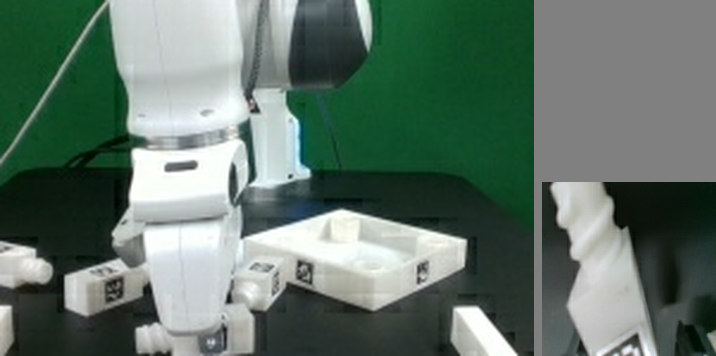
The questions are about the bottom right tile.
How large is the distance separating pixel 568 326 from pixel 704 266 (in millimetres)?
102

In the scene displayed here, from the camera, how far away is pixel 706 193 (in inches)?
2.99

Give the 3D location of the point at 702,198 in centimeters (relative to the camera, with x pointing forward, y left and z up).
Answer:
(7.7, -4.5, 2.4)

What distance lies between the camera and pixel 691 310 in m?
0.097

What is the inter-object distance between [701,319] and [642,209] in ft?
0.235

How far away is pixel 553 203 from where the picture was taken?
7.0 cm

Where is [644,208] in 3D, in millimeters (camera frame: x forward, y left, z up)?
(75, -8, 20)

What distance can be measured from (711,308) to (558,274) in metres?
0.114

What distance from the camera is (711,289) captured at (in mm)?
94

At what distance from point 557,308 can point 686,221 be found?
9.3cm

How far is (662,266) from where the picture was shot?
0.086m

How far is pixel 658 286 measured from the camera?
89 mm

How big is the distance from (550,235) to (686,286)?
9.3cm

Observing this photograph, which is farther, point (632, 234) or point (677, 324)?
point (677, 324)

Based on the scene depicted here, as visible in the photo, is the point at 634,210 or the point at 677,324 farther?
the point at 677,324

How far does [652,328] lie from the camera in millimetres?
98

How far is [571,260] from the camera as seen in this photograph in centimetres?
7.9

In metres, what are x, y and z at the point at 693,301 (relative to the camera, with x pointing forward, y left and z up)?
(0.095, -0.048, -0.015)

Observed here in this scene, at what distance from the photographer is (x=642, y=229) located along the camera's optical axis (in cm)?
7.8
